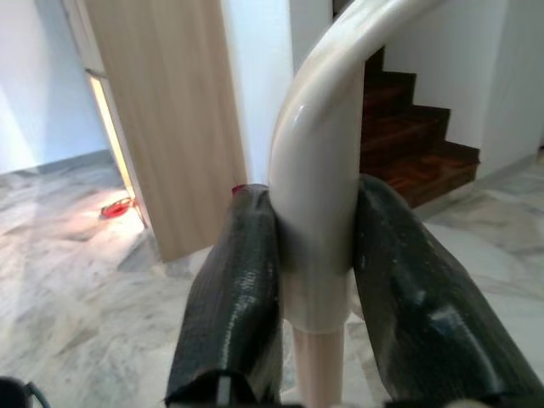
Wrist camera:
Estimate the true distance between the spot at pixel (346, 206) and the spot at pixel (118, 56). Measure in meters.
1.213 m

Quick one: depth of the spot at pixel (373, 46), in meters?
0.061 m

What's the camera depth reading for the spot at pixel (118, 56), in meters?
1.089 m

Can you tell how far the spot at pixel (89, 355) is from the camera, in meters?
1.052 m

